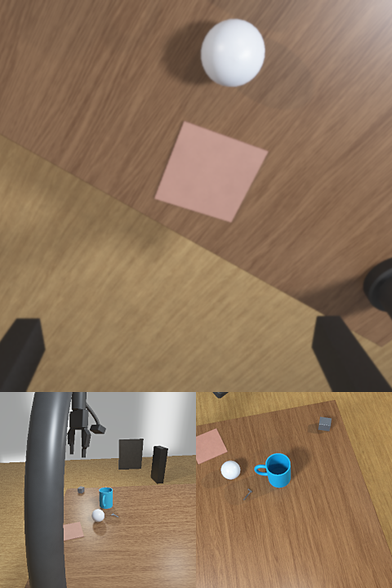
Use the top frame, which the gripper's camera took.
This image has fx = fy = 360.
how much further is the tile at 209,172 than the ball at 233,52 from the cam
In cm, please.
11.2cm
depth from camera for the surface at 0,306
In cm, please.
144.3cm
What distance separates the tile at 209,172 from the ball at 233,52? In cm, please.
14.6cm
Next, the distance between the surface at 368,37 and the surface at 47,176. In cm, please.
105.8cm
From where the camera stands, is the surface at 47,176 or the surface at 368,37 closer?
the surface at 368,37
